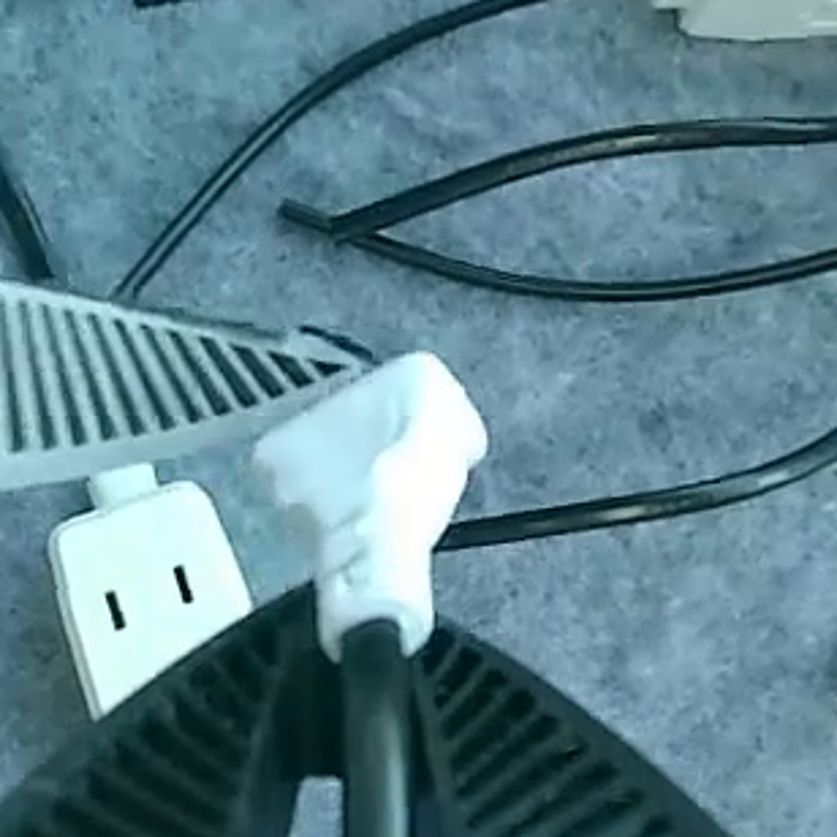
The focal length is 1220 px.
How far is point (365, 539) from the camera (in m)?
0.116
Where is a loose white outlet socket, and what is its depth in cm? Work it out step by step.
Pixel: (150, 596)
Opposite edges: (60, 609), (232, 551)
Size in pixels = √((232 - 60)² + (609 - 551)²) = 182 px
Physical size ≈ 2.9 cm
Depth = focal length · physical size / size in pixels = 1220 · 2.9 / 182 = 19.4 cm
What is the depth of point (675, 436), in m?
0.239
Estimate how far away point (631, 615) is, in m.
0.234
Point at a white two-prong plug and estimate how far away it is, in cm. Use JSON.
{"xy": [370, 476], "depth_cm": 11.9}
